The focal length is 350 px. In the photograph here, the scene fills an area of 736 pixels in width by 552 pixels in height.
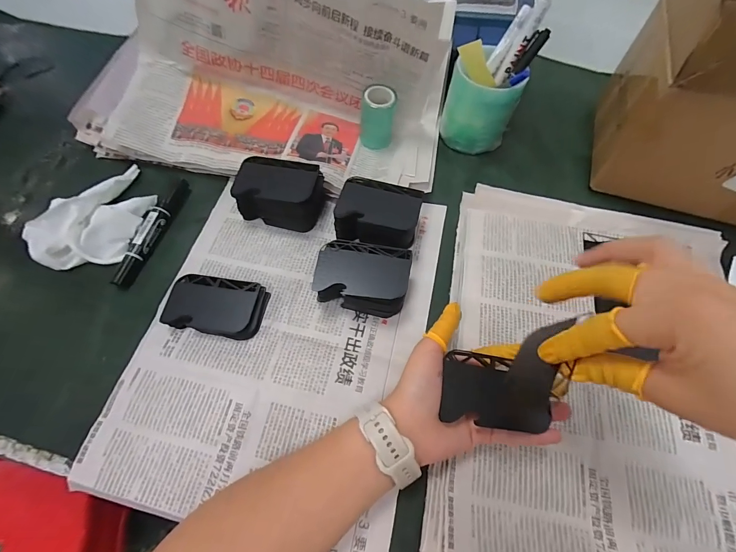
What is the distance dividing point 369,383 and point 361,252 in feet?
0.41

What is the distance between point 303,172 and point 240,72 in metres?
0.18

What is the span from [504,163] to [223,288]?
374mm

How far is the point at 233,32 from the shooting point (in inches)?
15.74

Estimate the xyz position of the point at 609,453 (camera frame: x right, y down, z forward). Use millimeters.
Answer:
(205, 151, 294)

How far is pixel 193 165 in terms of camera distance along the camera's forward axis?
42.0 cm

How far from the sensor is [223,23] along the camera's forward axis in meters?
0.40

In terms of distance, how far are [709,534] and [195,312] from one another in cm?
46.9

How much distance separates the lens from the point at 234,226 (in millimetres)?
400

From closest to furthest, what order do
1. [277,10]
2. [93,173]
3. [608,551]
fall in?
[608,551], [277,10], [93,173]

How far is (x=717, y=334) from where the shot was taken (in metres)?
0.15

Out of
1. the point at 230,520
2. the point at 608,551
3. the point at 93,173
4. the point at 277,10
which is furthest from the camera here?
the point at 93,173

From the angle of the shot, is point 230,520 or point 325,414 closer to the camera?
point 230,520

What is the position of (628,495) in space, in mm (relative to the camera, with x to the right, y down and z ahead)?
(212, 178, 281)

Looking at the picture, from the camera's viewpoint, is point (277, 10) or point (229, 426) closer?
point (229, 426)

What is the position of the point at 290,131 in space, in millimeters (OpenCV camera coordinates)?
(-98, -183, 439)

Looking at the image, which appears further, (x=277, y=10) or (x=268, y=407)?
(x=277, y=10)

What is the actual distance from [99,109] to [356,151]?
30.3 cm

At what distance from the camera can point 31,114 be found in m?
0.43

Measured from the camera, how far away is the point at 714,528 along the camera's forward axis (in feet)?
0.89

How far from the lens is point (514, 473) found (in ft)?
0.94

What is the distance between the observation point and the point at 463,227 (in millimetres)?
400

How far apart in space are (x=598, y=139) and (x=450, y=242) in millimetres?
245
